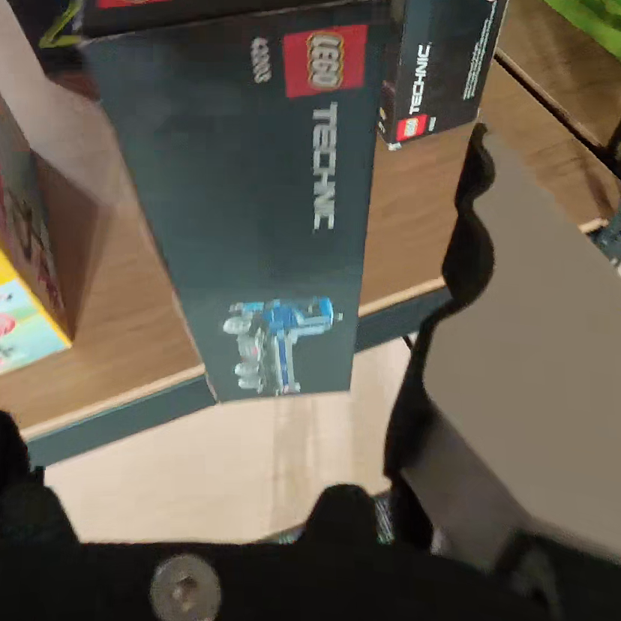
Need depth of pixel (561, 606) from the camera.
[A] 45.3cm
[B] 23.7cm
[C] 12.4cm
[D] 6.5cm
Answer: D
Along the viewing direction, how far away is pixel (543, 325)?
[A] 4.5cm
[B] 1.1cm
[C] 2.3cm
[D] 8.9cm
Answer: D
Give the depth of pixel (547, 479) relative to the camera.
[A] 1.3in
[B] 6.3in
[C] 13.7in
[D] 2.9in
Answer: D
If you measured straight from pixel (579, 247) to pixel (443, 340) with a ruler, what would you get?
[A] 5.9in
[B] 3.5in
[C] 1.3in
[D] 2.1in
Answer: C
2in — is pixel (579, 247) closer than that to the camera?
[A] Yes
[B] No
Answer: B
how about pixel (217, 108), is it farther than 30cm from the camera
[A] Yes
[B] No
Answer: B
